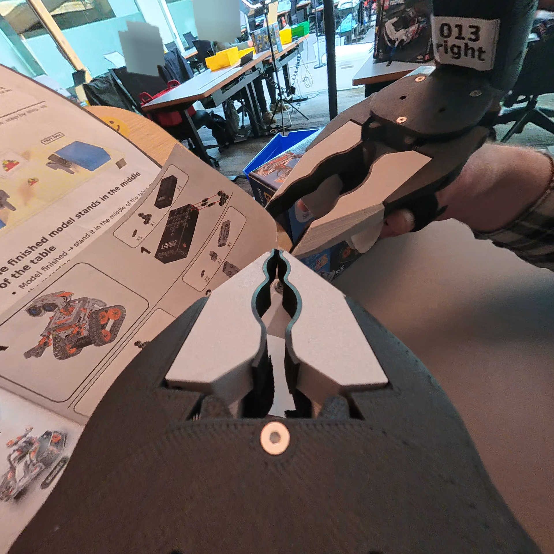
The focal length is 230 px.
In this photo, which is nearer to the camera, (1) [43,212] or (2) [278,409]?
(1) [43,212]

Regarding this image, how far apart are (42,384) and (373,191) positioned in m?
0.217

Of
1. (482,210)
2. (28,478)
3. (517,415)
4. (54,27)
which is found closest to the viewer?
(28,478)

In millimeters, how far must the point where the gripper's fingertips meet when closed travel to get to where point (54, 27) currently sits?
7848

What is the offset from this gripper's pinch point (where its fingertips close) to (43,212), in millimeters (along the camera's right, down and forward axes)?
(-157, -28, 5)

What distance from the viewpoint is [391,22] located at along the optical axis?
4.255 feet

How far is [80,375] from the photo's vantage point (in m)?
0.135

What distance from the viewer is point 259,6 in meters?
2.157

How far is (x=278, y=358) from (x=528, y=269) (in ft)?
1.288

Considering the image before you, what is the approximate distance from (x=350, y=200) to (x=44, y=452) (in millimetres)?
208

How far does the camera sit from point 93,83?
108.85 inches

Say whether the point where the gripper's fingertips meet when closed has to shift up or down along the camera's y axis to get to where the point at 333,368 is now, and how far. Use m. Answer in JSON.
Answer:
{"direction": "down", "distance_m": 0.042}

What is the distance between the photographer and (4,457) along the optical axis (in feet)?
0.343

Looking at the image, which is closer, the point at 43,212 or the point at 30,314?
the point at 30,314

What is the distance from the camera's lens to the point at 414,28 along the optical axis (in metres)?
1.204

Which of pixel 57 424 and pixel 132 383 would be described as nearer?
pixel 132 383

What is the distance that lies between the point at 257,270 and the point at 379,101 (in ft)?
0.510

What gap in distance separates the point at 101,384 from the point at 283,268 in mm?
128

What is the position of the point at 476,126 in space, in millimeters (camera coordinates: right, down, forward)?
(117, -89, 137)

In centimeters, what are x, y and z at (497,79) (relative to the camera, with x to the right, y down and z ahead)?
(13.4, -12.0, 14.1)

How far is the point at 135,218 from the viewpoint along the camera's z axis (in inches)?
7.11

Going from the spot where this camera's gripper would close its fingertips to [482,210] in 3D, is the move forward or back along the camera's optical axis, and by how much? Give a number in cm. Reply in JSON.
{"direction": "forward", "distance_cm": 6.2}

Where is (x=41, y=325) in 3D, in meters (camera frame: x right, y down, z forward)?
(-0.137, 0.028, 0.135)

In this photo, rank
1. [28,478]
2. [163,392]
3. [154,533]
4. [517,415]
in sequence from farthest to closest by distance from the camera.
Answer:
[517,415]
[28,478]
[163,392]
[154,533]

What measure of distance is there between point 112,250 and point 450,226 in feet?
1.690

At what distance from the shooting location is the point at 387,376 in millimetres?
65

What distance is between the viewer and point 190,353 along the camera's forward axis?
0.072m
